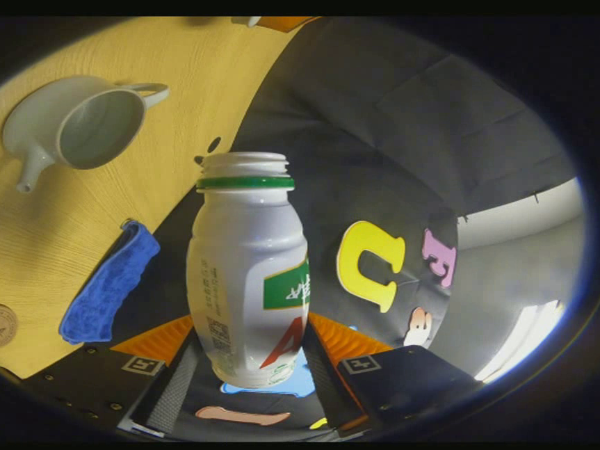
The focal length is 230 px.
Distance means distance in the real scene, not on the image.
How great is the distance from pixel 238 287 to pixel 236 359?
0.162 ft

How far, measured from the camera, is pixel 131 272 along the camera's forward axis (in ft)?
0.833

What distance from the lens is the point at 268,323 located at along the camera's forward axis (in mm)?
90

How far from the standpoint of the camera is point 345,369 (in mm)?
71

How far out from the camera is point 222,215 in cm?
8.2

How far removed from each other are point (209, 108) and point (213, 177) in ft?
1.095

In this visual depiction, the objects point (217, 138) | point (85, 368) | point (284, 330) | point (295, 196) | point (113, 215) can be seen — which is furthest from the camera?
point (295, 196)

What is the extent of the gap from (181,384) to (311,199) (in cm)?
65.8

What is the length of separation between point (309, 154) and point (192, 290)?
0.696 metres

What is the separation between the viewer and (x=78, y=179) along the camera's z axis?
0.123 m

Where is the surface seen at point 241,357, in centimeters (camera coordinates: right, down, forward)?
(-2.5, 7.1, 9.0)

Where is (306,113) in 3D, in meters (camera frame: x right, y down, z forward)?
(0.049, -0.450, 0.736)

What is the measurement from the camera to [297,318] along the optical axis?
9.8cm

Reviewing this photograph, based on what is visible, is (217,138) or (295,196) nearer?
(217,138)

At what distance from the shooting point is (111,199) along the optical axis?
0.609 feet

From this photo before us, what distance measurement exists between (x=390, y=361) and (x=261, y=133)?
70.8 cm

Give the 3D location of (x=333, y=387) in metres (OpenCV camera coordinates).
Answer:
(0.018, 0.070, 0.068)

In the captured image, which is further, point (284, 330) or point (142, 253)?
point (142, 253)

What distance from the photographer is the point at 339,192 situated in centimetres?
73.1

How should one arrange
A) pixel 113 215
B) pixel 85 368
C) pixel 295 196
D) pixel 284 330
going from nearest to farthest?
pixel 85 368 → pixel 284 330 → pixel 113 215 → pixel 295 196

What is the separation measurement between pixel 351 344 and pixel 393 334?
0.717 metres

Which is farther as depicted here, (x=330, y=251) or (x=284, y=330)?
(x=330, y=251)

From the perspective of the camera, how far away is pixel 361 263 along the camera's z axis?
665 mm
